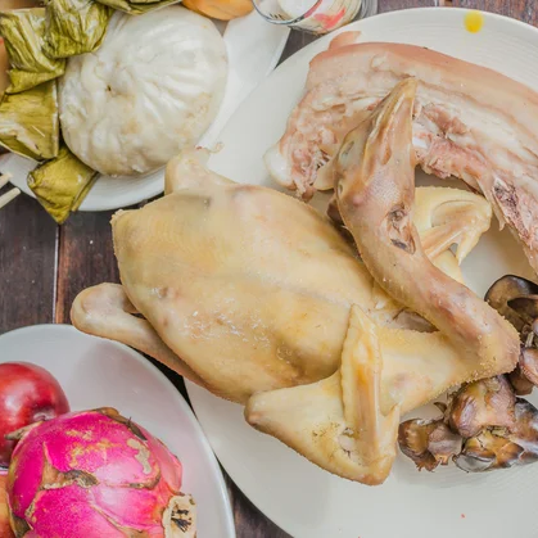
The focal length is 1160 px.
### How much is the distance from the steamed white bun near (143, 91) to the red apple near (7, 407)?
It's about 0.208 meters.

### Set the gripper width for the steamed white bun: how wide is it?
Close to 0.113 meters.

